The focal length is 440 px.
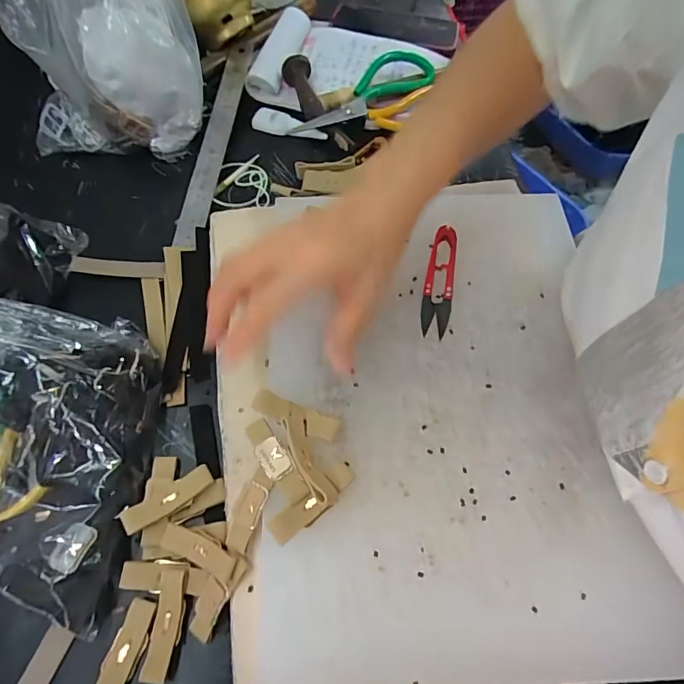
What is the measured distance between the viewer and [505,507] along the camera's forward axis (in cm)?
27.5

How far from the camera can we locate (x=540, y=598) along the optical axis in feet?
0.828

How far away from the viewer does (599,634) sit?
9.63 inches

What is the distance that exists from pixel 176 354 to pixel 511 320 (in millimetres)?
283

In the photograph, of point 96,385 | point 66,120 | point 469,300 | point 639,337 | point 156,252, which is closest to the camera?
point 639,337

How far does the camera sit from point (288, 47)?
0.568 metres

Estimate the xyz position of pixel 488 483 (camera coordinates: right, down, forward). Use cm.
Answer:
(9.4, 9.1, 28.1)

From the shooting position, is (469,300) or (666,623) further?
(469,300)

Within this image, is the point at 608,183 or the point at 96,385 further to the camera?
the point at 608,183

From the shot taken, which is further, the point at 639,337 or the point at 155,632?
the point at 155,632

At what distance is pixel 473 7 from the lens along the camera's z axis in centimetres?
206.7

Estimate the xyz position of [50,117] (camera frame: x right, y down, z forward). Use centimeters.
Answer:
(-30.6, -23.6, 45.7)

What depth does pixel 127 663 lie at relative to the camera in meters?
0.266

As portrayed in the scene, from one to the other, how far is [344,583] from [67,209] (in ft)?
1.431

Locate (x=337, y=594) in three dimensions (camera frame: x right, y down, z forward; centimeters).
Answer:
(-0.3, 14.6, 25.2)

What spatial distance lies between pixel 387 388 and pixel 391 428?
29mm

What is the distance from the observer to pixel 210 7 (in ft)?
1.690

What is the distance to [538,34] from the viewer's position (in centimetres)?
27.1

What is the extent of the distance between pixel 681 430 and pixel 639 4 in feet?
0.733

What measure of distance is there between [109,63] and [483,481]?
18.57 inches

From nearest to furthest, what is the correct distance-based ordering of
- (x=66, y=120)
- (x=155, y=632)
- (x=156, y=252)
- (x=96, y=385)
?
(x=155, y=632)
(x=96, y=385)
(x=156, y=252)
(x=66, y=120)

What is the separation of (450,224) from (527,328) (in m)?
0.110

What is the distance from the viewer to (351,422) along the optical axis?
11.67 inches
